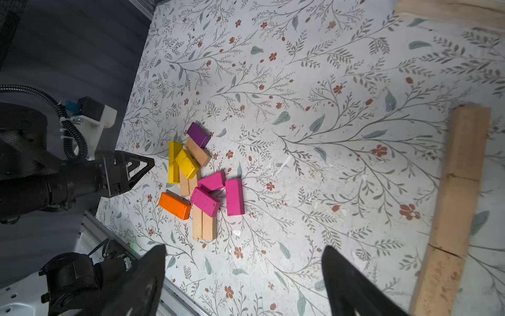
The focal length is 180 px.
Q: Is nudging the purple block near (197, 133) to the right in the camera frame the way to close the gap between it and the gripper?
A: yes
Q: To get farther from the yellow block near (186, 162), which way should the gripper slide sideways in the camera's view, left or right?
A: right
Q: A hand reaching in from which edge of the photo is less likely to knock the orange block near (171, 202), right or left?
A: right
